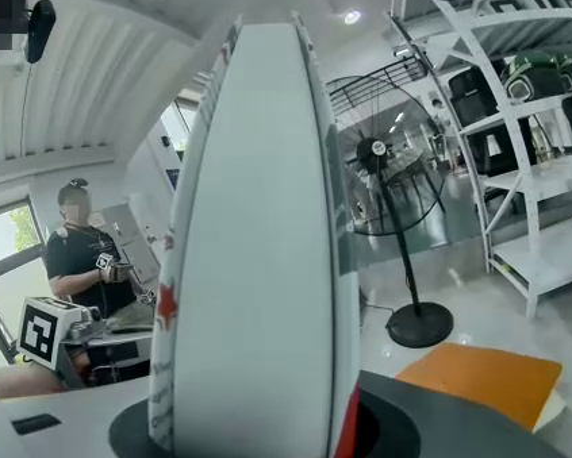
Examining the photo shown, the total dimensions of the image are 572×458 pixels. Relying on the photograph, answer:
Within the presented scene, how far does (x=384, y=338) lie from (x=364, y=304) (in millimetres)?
451

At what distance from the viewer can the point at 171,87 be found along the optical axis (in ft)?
5.638

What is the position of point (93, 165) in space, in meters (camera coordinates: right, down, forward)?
(-2.438, -0.931, 2.004)

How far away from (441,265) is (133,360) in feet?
5.789

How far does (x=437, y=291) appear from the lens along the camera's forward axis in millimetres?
1293

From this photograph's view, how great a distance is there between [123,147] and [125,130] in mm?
266

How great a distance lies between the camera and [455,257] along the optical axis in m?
1.275

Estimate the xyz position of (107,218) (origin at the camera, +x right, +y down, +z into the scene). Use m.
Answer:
(-1.832, -0.177, 1.694)

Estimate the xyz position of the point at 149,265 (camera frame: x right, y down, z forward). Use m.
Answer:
(-1.486, 0.362, 1.924)

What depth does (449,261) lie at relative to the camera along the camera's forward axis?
1295 millimetres

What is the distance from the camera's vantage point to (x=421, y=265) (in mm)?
1390

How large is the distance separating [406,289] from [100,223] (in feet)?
9.390

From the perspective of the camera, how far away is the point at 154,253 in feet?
6.744

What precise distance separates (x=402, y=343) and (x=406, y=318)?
0.649ft

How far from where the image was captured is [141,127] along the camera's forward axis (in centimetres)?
201.8

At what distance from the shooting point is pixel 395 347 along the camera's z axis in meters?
0.989

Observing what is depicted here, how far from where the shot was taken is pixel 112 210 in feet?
5.843

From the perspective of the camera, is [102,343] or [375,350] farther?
[375,350]

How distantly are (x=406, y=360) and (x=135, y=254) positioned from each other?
2.482 metres
